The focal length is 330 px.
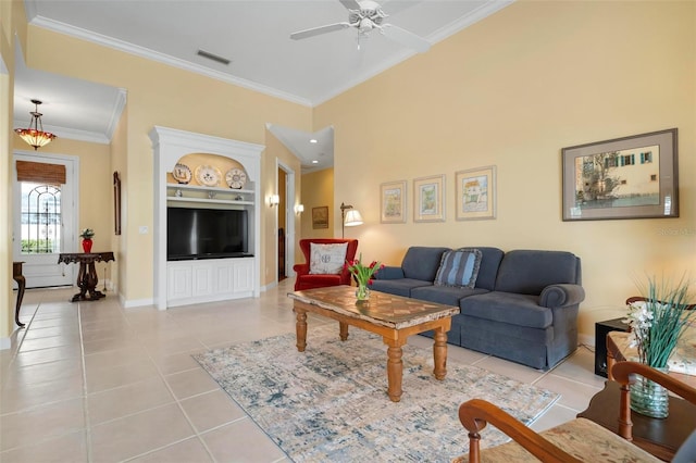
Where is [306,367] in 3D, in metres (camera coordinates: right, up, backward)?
(-0.34, -1.11, -2.66)

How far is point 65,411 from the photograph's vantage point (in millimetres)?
2020

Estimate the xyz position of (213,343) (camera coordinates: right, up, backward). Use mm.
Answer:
(-1348, -1130, -3277)

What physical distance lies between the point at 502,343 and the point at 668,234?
1.64 metres

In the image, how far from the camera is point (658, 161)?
9.07 feet

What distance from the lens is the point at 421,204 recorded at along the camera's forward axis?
4691 millimetres

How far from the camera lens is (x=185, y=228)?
525cm

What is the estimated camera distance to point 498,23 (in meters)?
3.84

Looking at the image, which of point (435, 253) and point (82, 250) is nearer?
point (435, 253)

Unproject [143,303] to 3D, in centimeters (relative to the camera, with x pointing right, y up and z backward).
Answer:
(-310, -109, -494)

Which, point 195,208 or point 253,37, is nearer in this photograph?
point 253,37

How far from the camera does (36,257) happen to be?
648 centimetres

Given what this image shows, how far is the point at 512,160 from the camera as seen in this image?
3723 mm

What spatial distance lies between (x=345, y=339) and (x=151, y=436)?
6.13ft

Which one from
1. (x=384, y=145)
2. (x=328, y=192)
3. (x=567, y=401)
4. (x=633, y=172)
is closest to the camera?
(x=567, y=401)

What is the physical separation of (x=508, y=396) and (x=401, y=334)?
841 mm

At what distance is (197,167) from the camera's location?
5.53 meters

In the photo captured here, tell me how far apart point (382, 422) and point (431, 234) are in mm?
3047

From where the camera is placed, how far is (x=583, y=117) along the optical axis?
3191 millimetres

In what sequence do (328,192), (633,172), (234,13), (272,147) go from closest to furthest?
(633,172)
(234,13)
(272,147)
(328,192)

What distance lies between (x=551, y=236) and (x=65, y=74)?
252 inches

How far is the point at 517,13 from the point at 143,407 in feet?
16.6

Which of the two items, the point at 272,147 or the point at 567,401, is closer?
the point at 567,401
